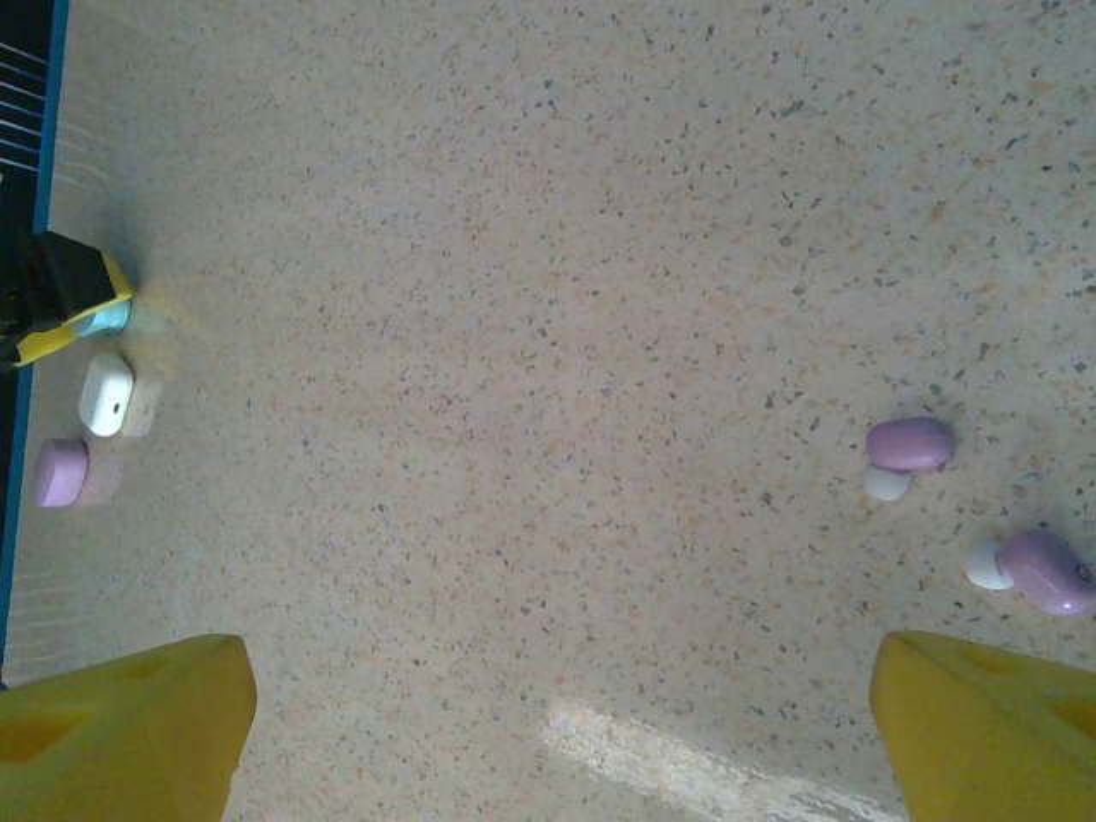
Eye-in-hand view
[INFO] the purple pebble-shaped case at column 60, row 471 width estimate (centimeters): 4.1
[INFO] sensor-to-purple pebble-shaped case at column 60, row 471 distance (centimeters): 53.0
